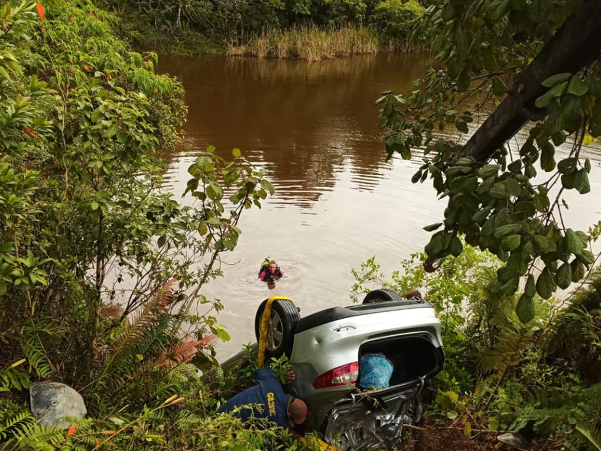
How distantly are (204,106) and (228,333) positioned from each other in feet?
32.5

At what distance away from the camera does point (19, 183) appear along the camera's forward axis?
2.24 metres

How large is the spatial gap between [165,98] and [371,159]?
466cm

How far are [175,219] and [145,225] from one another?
0.43 meters

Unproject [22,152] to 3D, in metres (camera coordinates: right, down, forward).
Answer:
(-1.40, -0.37, 2.31)

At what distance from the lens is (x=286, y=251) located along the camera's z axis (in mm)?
6621

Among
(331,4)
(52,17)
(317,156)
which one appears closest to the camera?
(52,17)

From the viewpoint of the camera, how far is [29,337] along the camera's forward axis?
9.23ft

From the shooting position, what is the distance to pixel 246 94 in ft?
50.3

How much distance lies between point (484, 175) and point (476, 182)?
1.8 inches

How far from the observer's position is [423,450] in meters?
3.06

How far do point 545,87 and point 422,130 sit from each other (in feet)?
3.71

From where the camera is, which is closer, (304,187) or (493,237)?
(493,237)

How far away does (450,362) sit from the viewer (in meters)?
4.00

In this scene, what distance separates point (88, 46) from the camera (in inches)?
157

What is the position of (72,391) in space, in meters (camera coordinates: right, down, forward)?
(-1.39, 1.01, 2.82)

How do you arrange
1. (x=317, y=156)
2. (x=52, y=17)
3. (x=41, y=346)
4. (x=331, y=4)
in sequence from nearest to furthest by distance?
(x=41, y=346), (x=52, y=17), (x=317, y=156), (x=331, y=4)

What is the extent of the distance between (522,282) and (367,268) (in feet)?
6.69

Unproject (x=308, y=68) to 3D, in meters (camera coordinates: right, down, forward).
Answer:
(0.39, -7.19, 20.77)

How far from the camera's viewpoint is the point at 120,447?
8.41 feet

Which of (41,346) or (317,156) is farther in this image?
(317,156)

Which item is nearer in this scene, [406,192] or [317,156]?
[406,192]

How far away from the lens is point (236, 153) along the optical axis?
3.03 m
